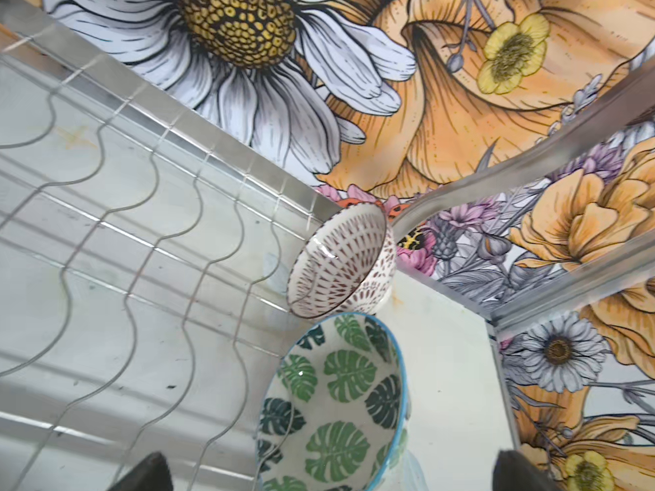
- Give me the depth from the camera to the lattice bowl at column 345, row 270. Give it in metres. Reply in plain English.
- Looks like 0.335 meters.
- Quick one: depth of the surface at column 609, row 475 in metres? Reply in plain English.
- Maybe 0.391 meters.
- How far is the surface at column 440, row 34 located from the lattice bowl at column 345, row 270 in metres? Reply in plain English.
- Roughly 0.220 meters in a straight line.
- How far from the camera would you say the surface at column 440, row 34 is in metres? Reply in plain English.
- Looks like 0.319 meters.
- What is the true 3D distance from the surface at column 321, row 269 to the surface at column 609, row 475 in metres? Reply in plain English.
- roughly 0.449 meters
